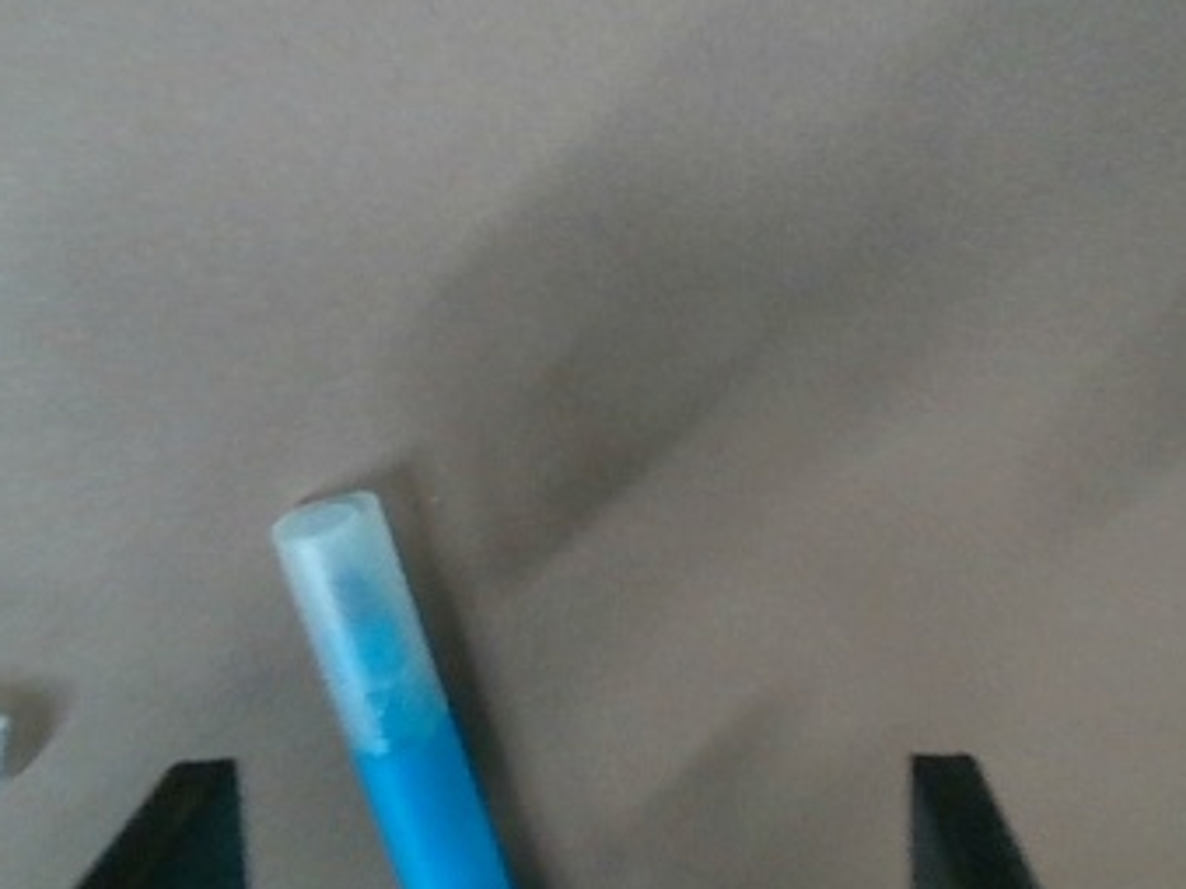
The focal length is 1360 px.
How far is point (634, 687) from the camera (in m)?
0.206
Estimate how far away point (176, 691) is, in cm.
20.0
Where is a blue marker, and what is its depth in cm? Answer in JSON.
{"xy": [344, 565], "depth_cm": 18.7}
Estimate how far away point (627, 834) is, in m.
0.213
